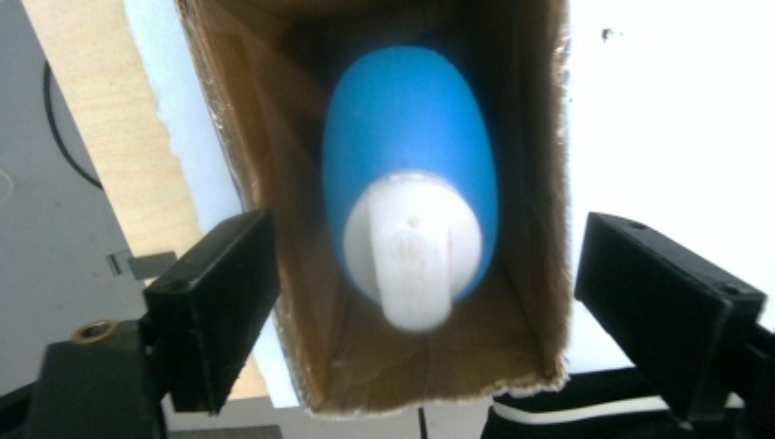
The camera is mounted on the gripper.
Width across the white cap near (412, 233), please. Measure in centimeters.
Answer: I'd put it at 3.2 cm.
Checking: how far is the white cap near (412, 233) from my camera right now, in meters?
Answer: Maybe 0.084 m.
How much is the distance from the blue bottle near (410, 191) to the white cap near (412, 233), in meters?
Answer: 0.010 m
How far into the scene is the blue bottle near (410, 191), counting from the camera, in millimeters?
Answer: The camera is 87 mm from the blue bottle near (410, 191).
